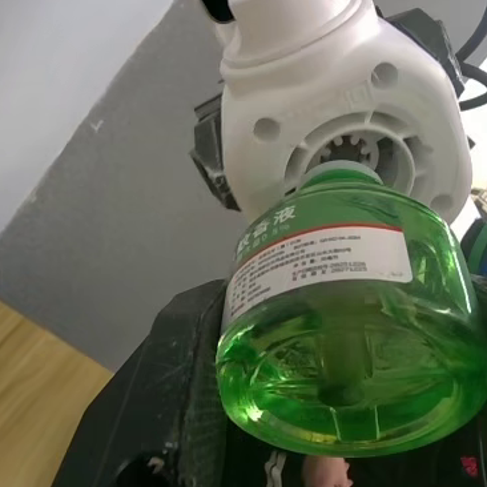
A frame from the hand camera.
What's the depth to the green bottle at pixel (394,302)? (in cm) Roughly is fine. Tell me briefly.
The green bottle at pixel (394,302) lies at roughly 7 cm from the camera.
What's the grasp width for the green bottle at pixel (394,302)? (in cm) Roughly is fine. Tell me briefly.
Edge to edge, the green bottle at pixel (394,302) spans 4 cm.
